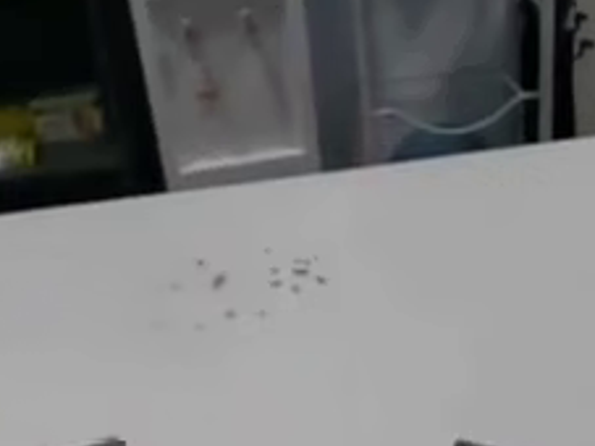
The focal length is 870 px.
Operator: So how far is the spot at pixel (x=158, y=156) from the spot at pixel (x=294, y=19), in inches? Use a full sentence.
Robot: The spot at pixel (x=294, y=19) lies at a distance from the spot at pixel (x=158, y=156) of about 17.3 inches.
Operator: Depth reading at the spot at pixel (x=475, y=6), in inches? Use a full sentence.
Robot: The spot at pixel (x=475, y=6) sits 75.7 inches from the camera.
Operator: So is the spot at pixel (x=158, y=156) further from the camera than 100 inches, would you say? Answer yes or no.
Robot: no
Operator: Which of the two, the spot at pixel (x=35, y=282) or the spot at pixel (x=404, y=389), is further from the camera? Use a full sentence.
Robot: As for the spot at pixel (x=35, y=282) and the spot at pixel (x=404, y=389), the farther away is the spot at pixel (x=35, y=282).
